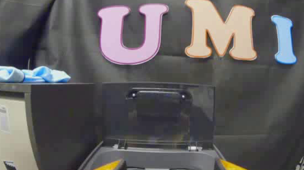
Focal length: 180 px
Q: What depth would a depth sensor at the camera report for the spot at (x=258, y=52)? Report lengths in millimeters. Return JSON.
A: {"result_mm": 698}
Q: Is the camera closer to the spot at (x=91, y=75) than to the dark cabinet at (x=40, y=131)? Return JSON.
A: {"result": false}
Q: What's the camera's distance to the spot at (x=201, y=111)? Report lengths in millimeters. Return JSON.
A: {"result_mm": 529}
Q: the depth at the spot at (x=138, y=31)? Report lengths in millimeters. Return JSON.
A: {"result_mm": 719}
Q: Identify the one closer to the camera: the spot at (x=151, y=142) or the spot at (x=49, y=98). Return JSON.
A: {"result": "spot at (x=49, y=98)"}
